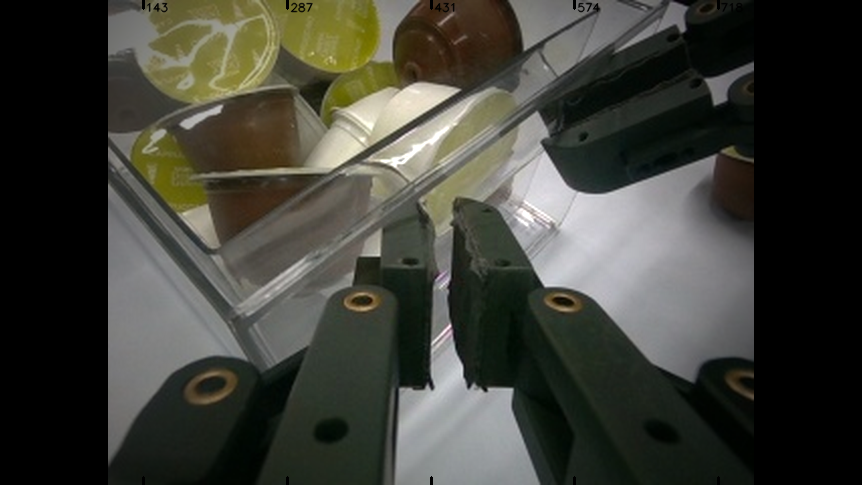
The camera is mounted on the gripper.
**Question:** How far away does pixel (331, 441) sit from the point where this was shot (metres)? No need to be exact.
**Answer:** It's 0.05 metres away.

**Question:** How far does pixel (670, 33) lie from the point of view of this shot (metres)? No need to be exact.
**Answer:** Pixel (670, 33) sits about 0.12 metres away.

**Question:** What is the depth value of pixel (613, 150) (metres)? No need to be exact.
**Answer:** Maybe 0.12 metres.

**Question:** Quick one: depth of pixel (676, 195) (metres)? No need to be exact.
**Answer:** Roughly 0.25 metres.

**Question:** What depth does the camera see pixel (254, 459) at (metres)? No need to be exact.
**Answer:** Around 0.06 metres.

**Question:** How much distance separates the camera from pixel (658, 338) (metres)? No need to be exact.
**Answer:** Pixel (658, 338) sits about 0.19 metres away.

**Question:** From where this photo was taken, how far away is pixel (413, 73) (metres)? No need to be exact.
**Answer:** Its depth is about 0.17 metres.

